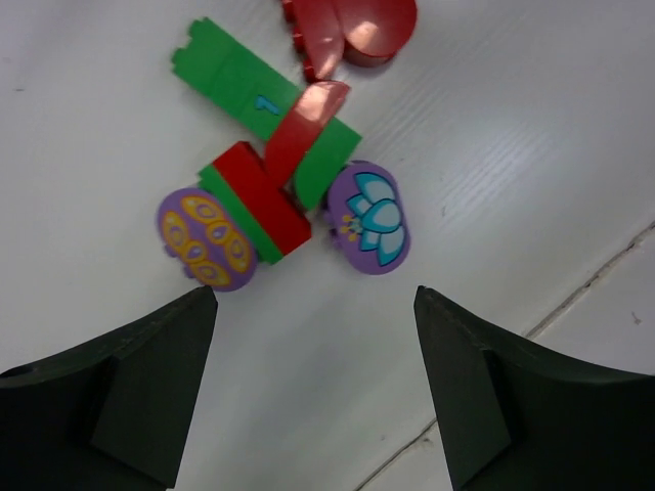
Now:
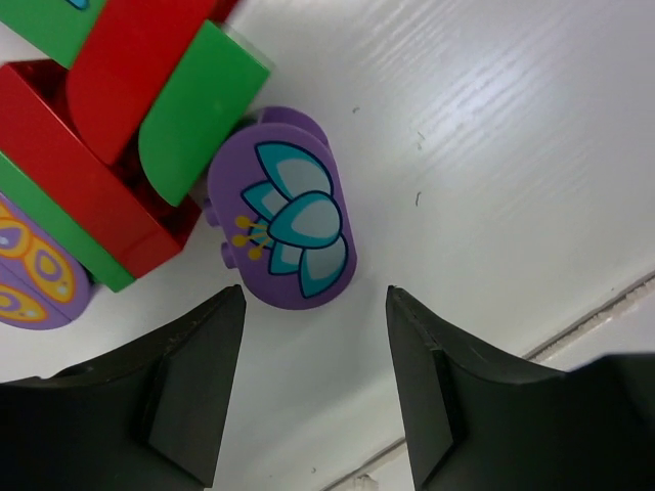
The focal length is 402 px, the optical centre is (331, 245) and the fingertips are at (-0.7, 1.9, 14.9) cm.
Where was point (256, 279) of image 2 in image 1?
[352, 254]
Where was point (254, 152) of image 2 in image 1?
[353, 178]
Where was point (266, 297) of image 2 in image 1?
[357, 265]
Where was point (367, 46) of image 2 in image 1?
[407, 124]
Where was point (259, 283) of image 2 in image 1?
[353, 257]
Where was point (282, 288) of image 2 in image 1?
[367, 260]
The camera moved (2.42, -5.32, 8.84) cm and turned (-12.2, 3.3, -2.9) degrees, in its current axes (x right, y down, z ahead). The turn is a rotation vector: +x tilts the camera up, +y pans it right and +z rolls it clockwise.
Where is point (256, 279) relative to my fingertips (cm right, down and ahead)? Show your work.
Match in image 1: (352, 254)
Lens distortion: small
Without the rotation = (352, 254) rotated by (12.2, -3.3, 2.9) degrees = (331, 168)
Parallax in y = 168 − 279 = -111 px
Pixels from centre = 168 − 245 = -77 px
Depth = (focal length × move down − pixels from centre × move ahead) / parallax = (402 × (-5.32) − (-77) × 8.84) / (-111) = (-2138.64 − (-680.68)) / (-111) = -1457.96 / (-111) = 13.1 cm
Right of the camera = (x − centre x) × depth / focal length = (256 − 331) × 13.1 / 402 = -2.4 cm
Down from the camera = (y − centre y) × depth / focal length = (279 − 245) × 13.1 / 402 = 1.1 cm
From the fingertips = (right, down, depth) − fingertips = (-2.4, 1.1, 13.1) − (-0.7, 1.9, 14.9) = (-1.7, -0.8, -1.8) cm
Would the fingertips close on that exact spot? maybe
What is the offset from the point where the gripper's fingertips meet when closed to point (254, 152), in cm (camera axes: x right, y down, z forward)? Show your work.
Match in image 1: (353, 178)
Lens distortion: small
Without the rotation = (353, 178) rotated by (12.2, -3.3, 2.9) degrees = (336, 86)
Parallax in x = 336 − 254 = 82 px
Pixels from centre = 336 − 331 = 5 px
Depth = (focal length × move right − pixels from centre × move ahead) / parallax = (402 × 2.42 − 5 × 8.84) / 82 = (972.84 − 44.2) / 82 = 928.64 / 82 = 11.3 cm
Right of the camera = (x − centre x) × depth / focal length = (254 − 331) × 11.3 / 402 = -2.2 cm
Down from the camera = (y − centre y) × depth / focal length = (152 − 245) × 11.3 / 402 = -2.6 cm
From the fingertips = (right, down, depth) − fingertips = (-2.2, -2.6, 11.3) − (-0.7, 1.9, 14.9) = (-1.5, -4.5, -3.6) cm
Would the fingertips close on that exact spot? no
